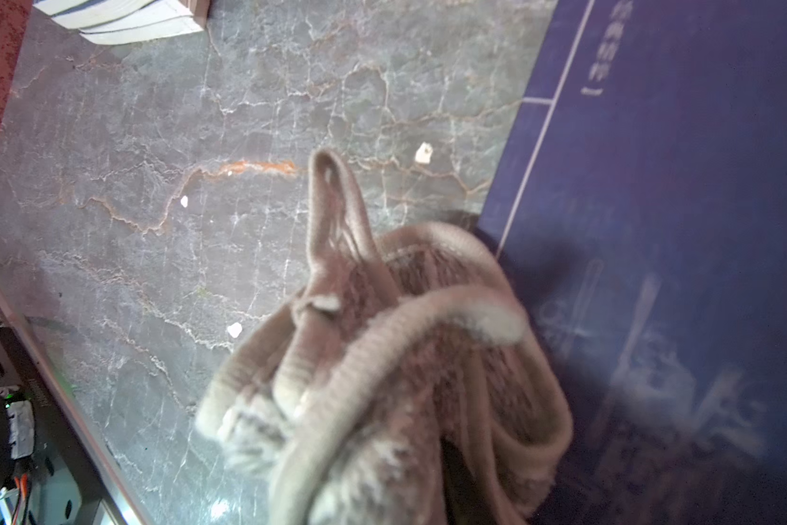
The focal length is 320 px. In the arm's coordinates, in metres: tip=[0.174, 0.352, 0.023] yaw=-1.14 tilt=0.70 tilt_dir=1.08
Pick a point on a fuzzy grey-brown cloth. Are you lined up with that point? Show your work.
Fuzzy grey-brown cloth: at (346, 469)
Going straight down, the gripper lands at: (412, 451)
Offset right in the image ≈ 0.014 m (measured in the arm's xy plane; from this camera angle, the point appears left of the landing spot)
Offset up in the image ≈ 0.020 m (measured in the arm's xy plane; from this camera angle, the point appears below the landing spot)
Image right, in the arm's axes = (cos(yaw), sin(yaw)) = (cos(-1.14), sin(-1.14)) = (0.418, -0.909)
Image up, in the arm's axes = (-sin(yaw), cos(yaw)) = (0.909, 0.418)
Move = offset right * image right + offset up * image up = 0.014 * (0.418, -0.909) + 0.020 * (0.909, 0.418) = (0.024, -0.004) m
Goal = tip + move = (0.174, 0.352) + (0.024, -0.004) = (0.198, 0.348) m
Length of the move = sqrt(0.024^2 + (-0.004)^2) = 0.024 m
Lined up (within 0.02 m)? 0.024 >= 0.02, so no
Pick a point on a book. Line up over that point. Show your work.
Book: at (670, 219)
Going straight down, the gripper lands at: (412, 451)
Offset right in the image ≈ 0.069 m
Offset up in the image ≈ 0.064 m
Image right, in the arm's axes = (cos(yaw), sin(yaw)) = (cos(-1.14), sin(-1.14)) = (0.418, -0.909)
Image up, in the arm's axes = (-sin(yaw), cos(yaw)) = (0.909, 0.418)
Move = offset right * image right + offset up * image up = 0.069 * (0.418, -0.909) + 0.064 * (0.909, 0.418) = (0.087, -0.036) m
Goal = tip + move = (0.174, 0.352) + (0.087, -0.036) = (0.261, 0.316) m
Length of the move = sqrt(0.087^2 + (-0.036)^2) = 0.094 m
Lined up to begin with (within 0.02 m)? 0.094 >= 0.02, so no
